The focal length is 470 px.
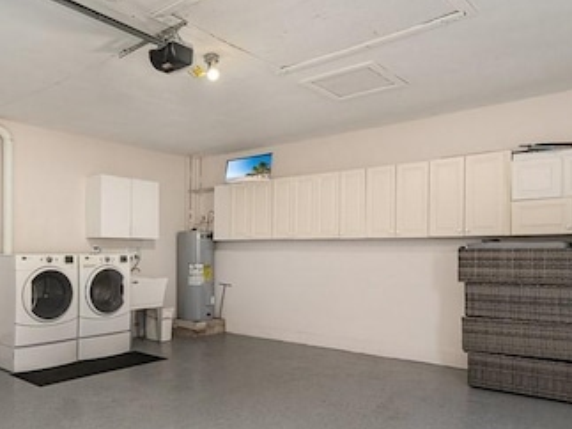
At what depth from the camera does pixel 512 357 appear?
409 centimetres

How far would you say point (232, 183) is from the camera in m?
6.37

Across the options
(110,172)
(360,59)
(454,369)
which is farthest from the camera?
(110,172)

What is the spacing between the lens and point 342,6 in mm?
2872

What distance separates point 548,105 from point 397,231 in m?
1.70

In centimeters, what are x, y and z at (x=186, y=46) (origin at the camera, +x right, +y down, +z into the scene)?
(-65, -105, 301)

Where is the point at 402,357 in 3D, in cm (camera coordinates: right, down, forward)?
(124, 157, 517)

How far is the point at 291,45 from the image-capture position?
334 centimetres

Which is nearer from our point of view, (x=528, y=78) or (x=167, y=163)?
(x=528, y=78)

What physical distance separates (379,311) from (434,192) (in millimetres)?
1440

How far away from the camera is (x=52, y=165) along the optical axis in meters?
5.29

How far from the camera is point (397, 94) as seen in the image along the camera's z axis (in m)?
4.48

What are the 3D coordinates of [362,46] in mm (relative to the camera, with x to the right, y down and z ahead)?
(491, -1132, 3432)

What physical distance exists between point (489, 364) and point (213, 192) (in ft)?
13.9

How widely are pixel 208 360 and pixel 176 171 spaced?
3138 mm

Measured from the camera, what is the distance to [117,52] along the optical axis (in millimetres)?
3319

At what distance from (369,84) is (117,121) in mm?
2660

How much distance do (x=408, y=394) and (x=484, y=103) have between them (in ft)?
9.26

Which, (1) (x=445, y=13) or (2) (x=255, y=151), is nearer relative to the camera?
(1) (x=445, y=13)

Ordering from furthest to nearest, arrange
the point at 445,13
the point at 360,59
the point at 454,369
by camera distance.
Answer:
the point at 454,369, the point at 360,59, the point at 445,13

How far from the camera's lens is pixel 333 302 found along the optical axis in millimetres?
5742

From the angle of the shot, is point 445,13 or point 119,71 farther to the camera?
point 119,71

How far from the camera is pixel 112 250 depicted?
5895 millimetres
